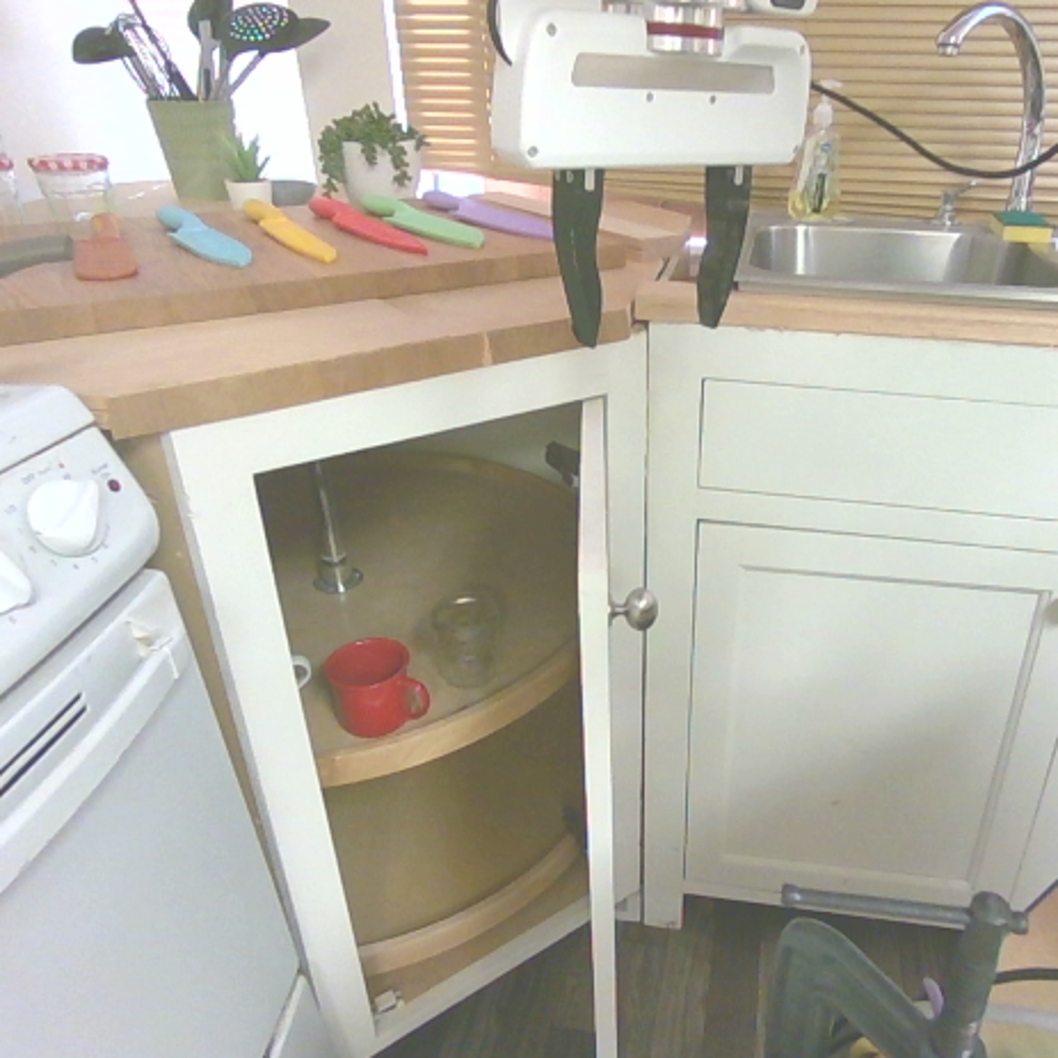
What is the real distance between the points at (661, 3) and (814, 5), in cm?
10.8
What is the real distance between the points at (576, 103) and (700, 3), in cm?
7.8
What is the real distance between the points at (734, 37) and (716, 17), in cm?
2.2
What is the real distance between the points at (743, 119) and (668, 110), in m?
0.055
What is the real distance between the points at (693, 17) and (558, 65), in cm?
7.8
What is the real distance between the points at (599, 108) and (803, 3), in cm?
13.6
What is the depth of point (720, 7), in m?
0.449
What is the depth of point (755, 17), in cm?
49.4
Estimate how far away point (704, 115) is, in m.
0.498
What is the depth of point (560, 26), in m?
0.429
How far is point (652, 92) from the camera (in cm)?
47.3
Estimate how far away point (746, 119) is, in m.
0.516
